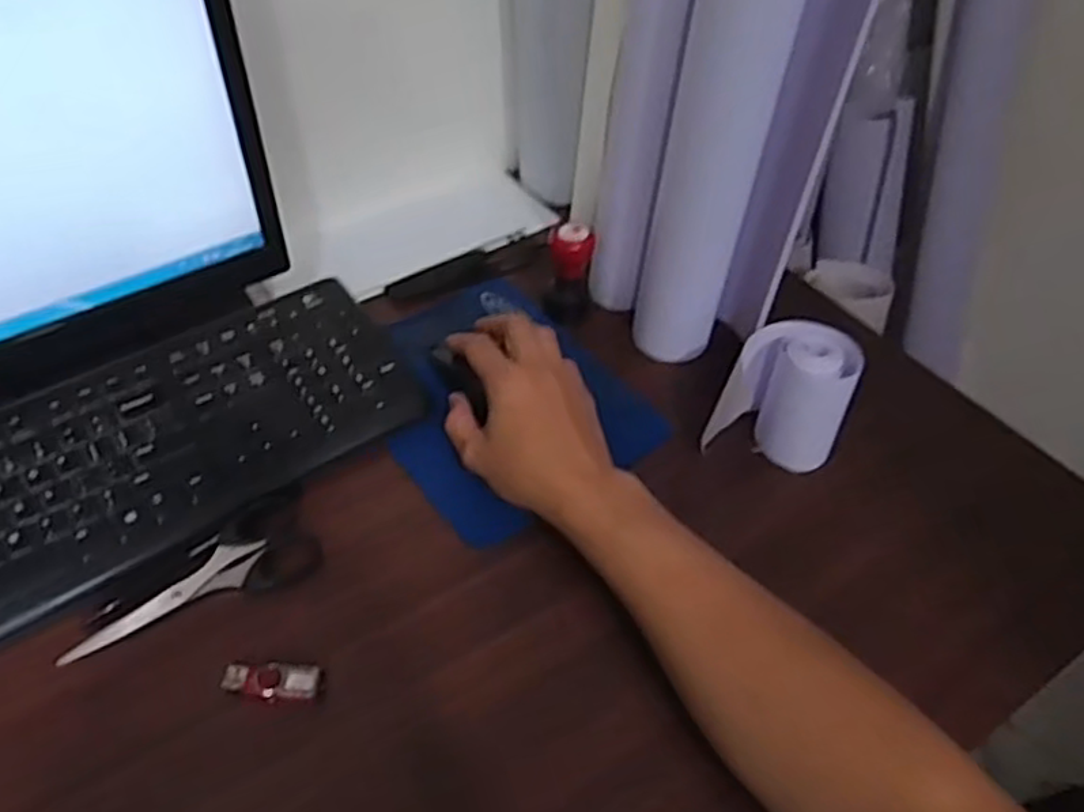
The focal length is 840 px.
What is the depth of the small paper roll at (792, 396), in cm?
56.5
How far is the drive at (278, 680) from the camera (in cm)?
46.1
